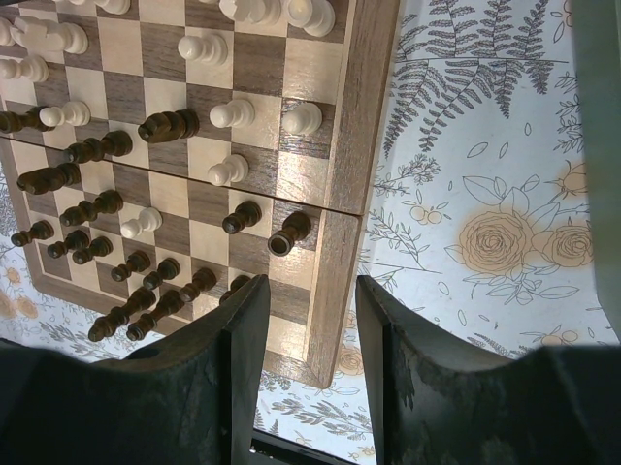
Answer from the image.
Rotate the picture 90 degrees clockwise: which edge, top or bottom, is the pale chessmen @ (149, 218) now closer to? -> Top.
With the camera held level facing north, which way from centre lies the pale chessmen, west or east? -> West.
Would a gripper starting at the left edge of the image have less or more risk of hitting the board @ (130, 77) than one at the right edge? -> More.
